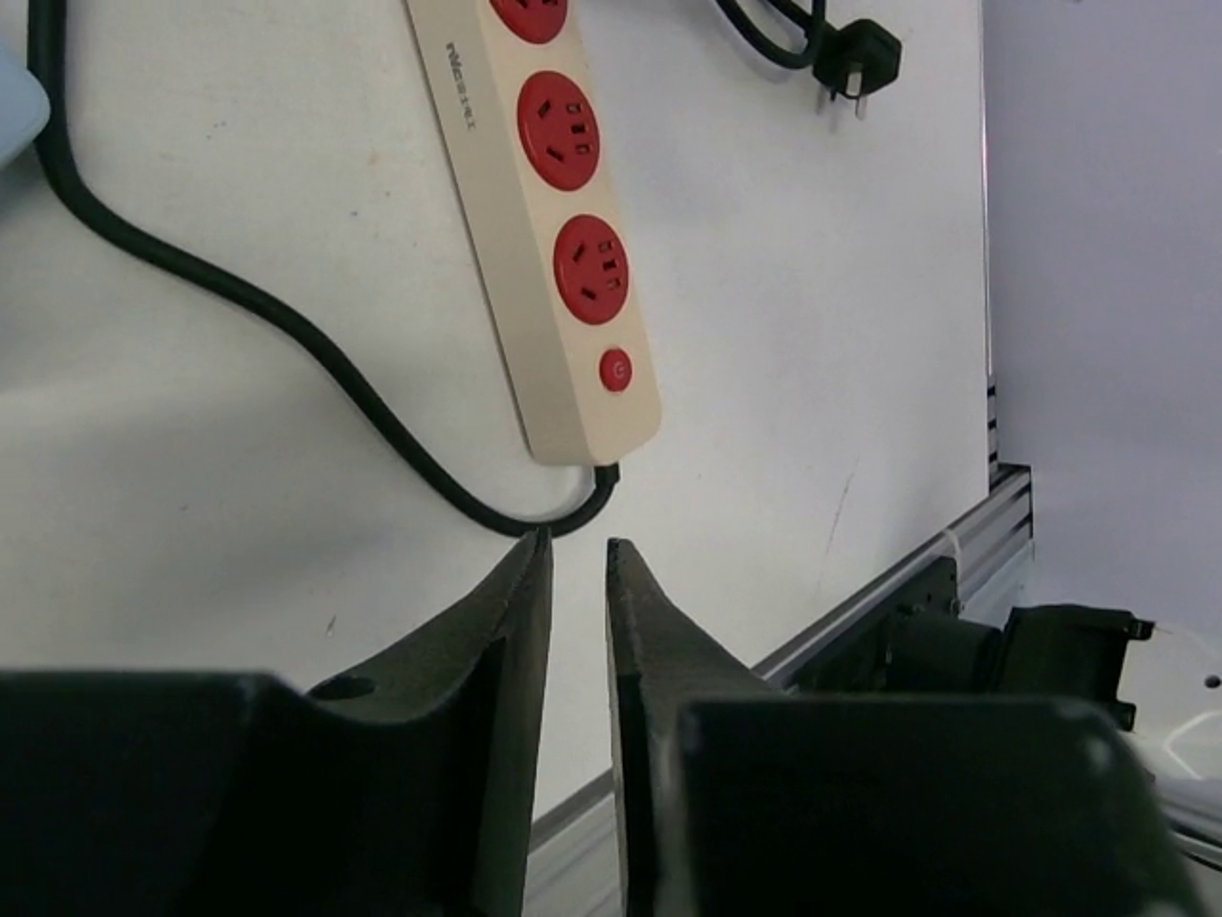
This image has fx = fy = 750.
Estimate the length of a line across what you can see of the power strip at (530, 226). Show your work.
Physical size ≈ 5.1 cm
Edge pixels: (474, 242), (616, 203)
Size in pixels = √((616 − 474)² + (242 − 203)²) = 147 px
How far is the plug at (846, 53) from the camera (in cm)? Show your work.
Physical size ≈ 4.2 cm
Edge pixels: (822, 35), (887, 85)
Size in pixels = √((887 − 822)² + (85 − 35)²) = 82 px
Distance from the camera = focal length × physical size / size in pixels = 750 × 4.2 / 82 = 38.4 cm
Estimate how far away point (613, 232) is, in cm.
25.7
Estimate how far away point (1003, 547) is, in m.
0.639
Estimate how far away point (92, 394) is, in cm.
18.4
